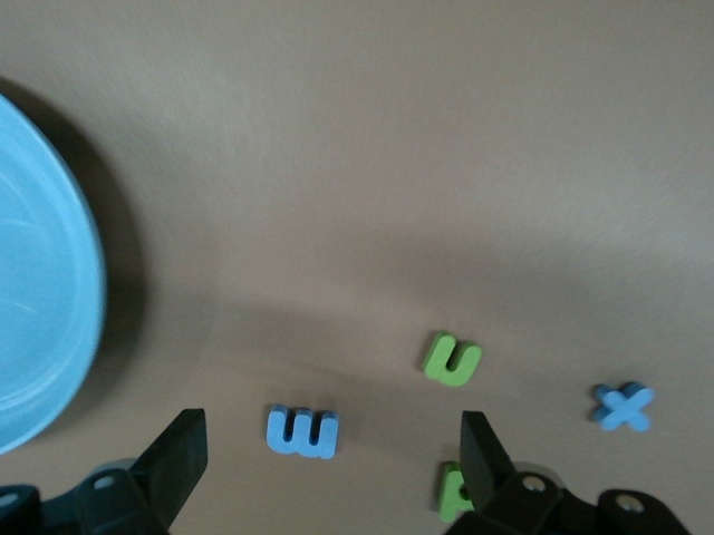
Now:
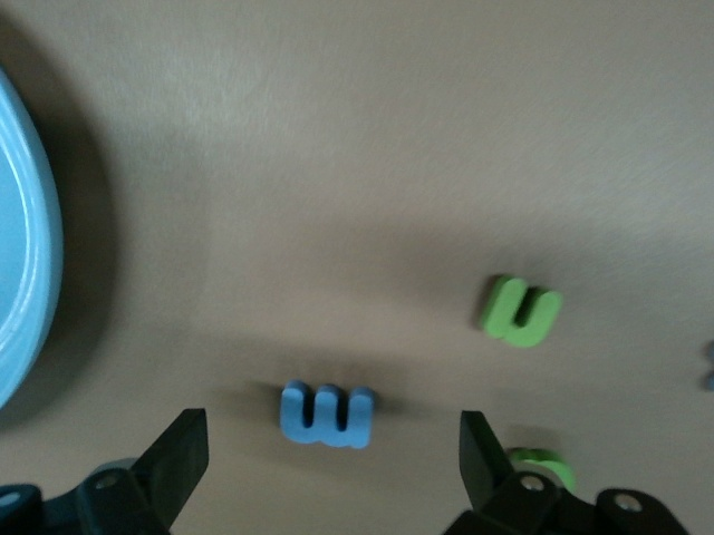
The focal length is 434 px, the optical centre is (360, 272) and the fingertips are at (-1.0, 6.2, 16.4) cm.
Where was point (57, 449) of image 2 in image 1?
[86, 454]
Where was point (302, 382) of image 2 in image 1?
[285, 406]
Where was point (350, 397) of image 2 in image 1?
[321, 418]
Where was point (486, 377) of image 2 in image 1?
[425, 407]
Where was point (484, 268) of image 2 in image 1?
[427, 324]
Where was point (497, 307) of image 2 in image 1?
[434, 355]
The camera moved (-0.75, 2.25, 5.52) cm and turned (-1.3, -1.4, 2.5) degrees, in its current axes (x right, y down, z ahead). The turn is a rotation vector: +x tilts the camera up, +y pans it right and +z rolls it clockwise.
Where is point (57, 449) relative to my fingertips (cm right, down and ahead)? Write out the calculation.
Same point in image 1: (86, 454)
Lens distortion: small
Without the rotation = (86, 454) rotated by (1.3, 1.4, -2.5) degrees = (111, 451)
Disparity in x = 111 - 57 = 54 px
Pixels from centre = 111 - 360 = -249 px
Depth = (focal length · move right - pixels from centre · move ahead) / disparity = (434 · (-0.75) - (-249) · 5.52) / 54 = (-325.5 - (-1374.48)) / 54 = 1048.98 / 54 = 19.4 cm
Right of the camera ≈ -13.7 cm
Down from the camera ≈ 8.0 cm
From the fingertips = (right, down, depth) - fingertips = (-13.7, 8.0, 19.4) - (-1.0, 6.2, 16.4) = (-12.7, 1.8, 3.0) cm
Between the fingers? no
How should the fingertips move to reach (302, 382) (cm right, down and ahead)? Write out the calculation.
Same point in image 1: (285, 406)
Lens distortion: small
Without the rotation = (285, 406) rotated by (1.3, 1.4, -2.5) degrees = (302, 398)
Disparity in y = 398 - 382 = 16 px
Pixels from centre = 398 - 272 = 126 px
Depth = (focal length · move down - pixels from centre · move ahead) / disparity = (434 · 2.25 - 126 · 5.52) / 16 = (976.5 - 695.52) / 16 = 280.98 / 16 = 17.6 cm
Right of the camera = (x - centre x) · depth / focal length = (302 - 360) · 17.6 / 434 = -2.4 cm
Down from the camera = (y - centre y) · depth / focal length = (382 - 272) · 17.6 / 434 = 4.5 cm
From the fingertips = (right, down, depth) - fingertips = (-2.4, 4.5, 17.6) - (-1.0, 6.2, 16.4) = (-1.4, -1.7, 1.2) cm
Between the fingers? maybe
